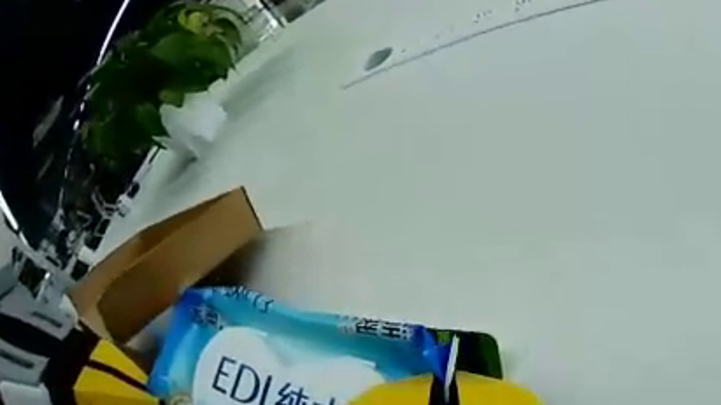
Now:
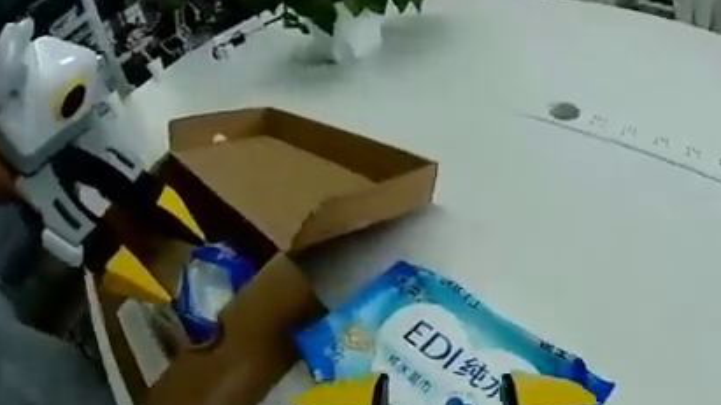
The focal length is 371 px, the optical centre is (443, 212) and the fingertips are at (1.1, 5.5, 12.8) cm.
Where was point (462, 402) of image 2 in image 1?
out of view
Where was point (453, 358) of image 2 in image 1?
[265, 393]
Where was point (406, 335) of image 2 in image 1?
[214, 383]
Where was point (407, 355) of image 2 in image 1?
out of view
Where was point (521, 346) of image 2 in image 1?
[343, 341]
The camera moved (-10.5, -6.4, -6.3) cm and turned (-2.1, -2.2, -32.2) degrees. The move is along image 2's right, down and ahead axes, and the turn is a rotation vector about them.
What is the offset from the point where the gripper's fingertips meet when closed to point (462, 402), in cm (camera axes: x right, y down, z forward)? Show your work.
In image 1: out of view, so can't triangulate
Depth by eye ≈ 18.5 cm
Right of the camera ≈ 1.0 cm
Down from the camera ≈ 10.4 cm
Offset = (right, down, depth) - fingertips = (1.0, 10.4, 18.5) - (1.1, 5.5, 12.8) = (-0.1, 4.9, 5.7) cm
Between the fingers? no
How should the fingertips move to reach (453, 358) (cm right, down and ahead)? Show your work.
In image 1: (265, 393)
Lens distortion: too large to triangulate
Depth by eye ≈ 20.7 cm
Right of the camera ≈ 0.6 cm
Down from the camera ≈ 8.6 cm
Offset = (right, down, depth) - fingertips = (0.6, 8.6, 20.7) - (1.1, 5.5, 12.8) = (-0.5, 3.1, 7.9) cm
Between the fingers? no
